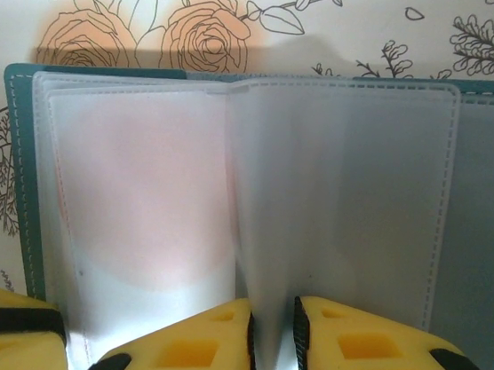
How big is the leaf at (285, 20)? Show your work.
Physical size ~ 1.0 cm
Edge pixels: (260, 17), (299, 22)
Size in pixels = sqrt((299 - 260)**2 + (22 - 17)**2) = 39 px
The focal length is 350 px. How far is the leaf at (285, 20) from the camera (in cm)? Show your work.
Depth = focal length * physical size / size in pixels = 350 * 1.0 / 39 = 9.0 cm
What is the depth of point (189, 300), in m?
0.09
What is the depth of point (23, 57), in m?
0.11
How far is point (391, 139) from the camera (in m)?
0.07
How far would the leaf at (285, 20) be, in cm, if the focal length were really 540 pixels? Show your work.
Depth = focal length * physical size / size in pixels = 540 * 1.0 / 39 = 13.8 cm
